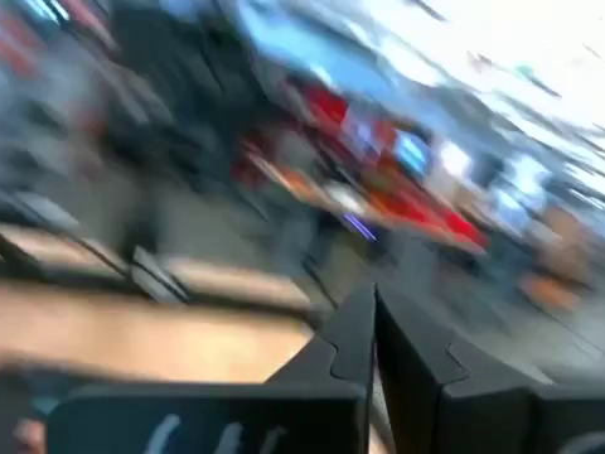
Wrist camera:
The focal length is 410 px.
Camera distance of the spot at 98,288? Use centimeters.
About 67.1 cm.
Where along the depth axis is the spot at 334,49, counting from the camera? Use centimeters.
About 386.4 cm.
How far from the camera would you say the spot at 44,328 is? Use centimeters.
About 55.7 cm.
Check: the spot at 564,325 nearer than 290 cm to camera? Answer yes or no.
No.
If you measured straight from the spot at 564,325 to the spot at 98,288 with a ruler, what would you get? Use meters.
About 4.277 m.
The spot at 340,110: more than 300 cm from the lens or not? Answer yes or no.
Yes.
